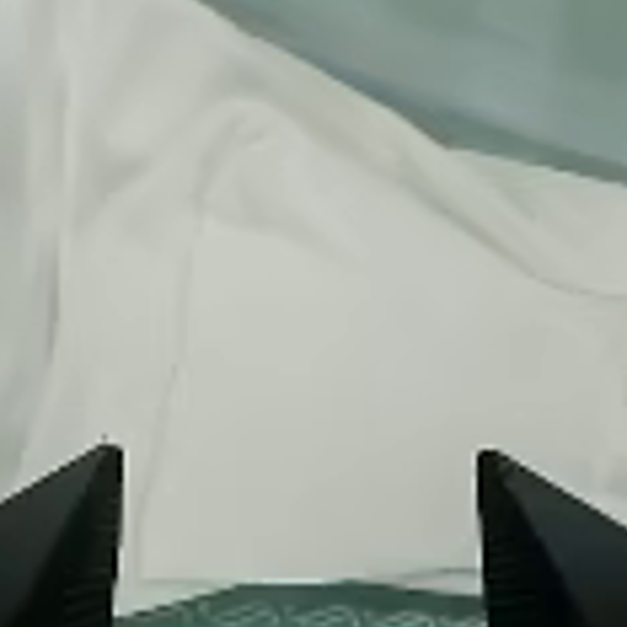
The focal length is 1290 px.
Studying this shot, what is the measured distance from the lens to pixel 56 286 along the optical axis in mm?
376

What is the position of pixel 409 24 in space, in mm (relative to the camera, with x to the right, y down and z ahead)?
(33, -98, 434)

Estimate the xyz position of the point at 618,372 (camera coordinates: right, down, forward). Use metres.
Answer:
(0.122, 0.023, 0.512)

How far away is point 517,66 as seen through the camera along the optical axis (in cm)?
45.9

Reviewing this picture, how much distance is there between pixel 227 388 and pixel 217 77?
103mm

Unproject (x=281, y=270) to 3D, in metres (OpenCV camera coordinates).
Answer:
(-0.011, -0.014, 0.431)

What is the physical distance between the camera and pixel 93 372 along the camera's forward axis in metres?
0.404

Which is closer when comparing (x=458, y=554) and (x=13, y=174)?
(x=13, y=174)

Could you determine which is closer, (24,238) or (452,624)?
(24,238)

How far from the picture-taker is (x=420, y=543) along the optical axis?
475 millimetres

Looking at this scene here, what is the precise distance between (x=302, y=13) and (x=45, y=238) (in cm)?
11.4

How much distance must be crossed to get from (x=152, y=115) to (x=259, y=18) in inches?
1.98

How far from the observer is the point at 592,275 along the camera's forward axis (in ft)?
1.623

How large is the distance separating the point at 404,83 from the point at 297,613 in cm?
18.8

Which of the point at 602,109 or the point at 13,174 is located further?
the point at 602,109

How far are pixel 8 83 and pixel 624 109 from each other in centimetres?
24.0

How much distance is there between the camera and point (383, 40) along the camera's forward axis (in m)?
0.431

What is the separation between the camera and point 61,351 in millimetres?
391

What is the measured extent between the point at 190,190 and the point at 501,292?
0.132 metres

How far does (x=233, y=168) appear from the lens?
0.414 metres

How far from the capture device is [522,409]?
49.1 centimetres
